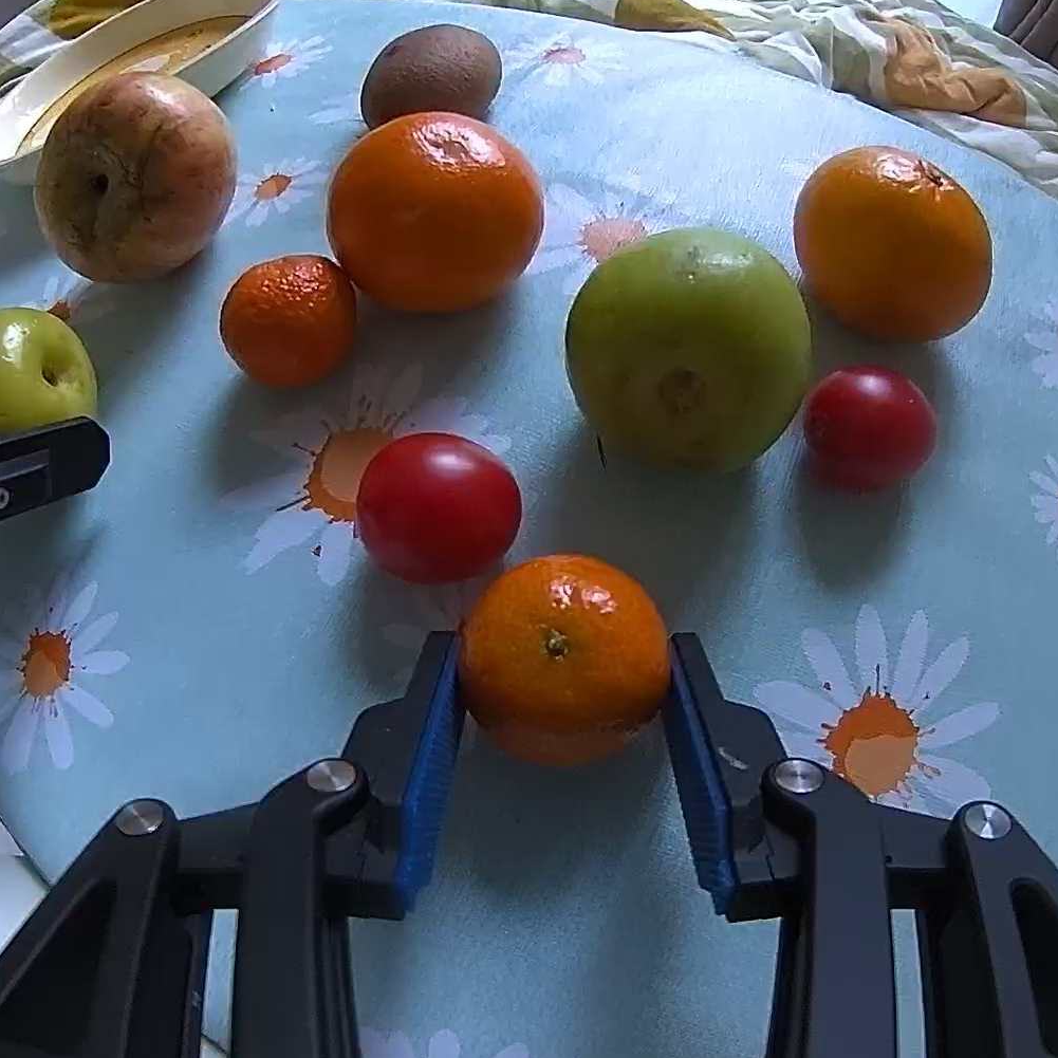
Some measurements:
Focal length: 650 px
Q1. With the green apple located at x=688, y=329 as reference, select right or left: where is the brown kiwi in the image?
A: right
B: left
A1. B: left

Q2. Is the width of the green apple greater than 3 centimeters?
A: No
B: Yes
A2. B: Yes

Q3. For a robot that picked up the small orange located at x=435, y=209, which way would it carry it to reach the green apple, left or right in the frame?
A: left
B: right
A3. B: right

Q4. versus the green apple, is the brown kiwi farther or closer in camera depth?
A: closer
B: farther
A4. B: farther

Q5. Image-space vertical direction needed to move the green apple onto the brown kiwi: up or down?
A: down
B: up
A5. B: up

